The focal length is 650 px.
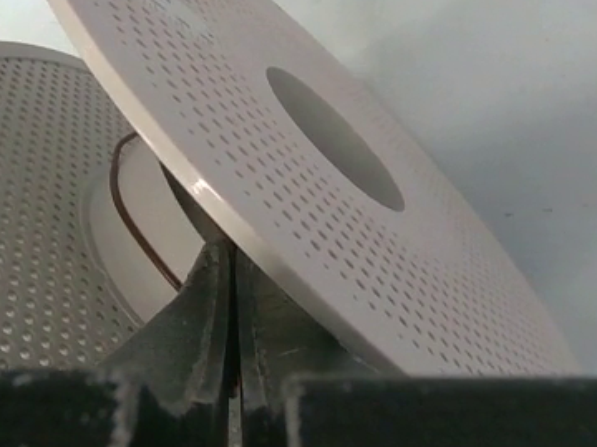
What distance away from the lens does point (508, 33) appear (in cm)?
30.5

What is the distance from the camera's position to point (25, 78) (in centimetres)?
18.8

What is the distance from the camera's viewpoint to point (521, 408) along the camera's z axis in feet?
0.11

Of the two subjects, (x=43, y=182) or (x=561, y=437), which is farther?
(x=43, y=182)

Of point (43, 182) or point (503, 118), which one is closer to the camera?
point (43, 182)

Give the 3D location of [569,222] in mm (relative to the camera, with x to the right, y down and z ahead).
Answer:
(111, -1, 276)

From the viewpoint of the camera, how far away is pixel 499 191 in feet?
0.94

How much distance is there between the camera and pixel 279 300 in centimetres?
10.6

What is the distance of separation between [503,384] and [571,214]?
0.863ft

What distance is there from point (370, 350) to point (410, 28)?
250mm

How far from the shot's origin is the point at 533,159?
28.7 centimetres

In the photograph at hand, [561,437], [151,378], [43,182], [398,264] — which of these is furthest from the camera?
[43,182]

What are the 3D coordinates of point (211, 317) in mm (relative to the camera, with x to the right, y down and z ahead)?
(-13, 14, 98)

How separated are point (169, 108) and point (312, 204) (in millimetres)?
33

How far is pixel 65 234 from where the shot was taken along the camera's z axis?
0.538ft

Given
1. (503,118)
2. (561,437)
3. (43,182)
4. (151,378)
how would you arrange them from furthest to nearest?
(503,118) > (43,182) > (151,378) > (561,437)

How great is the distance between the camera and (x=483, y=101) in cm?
29.9

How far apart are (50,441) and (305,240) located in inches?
3.08

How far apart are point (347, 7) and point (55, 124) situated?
0.630ft

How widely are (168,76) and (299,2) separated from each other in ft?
0.80

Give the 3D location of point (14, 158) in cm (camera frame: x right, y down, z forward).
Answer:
(-7.8, -1.8, 17.0)

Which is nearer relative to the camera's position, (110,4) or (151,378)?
(151,378)

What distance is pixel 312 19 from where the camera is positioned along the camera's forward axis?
0.33 m
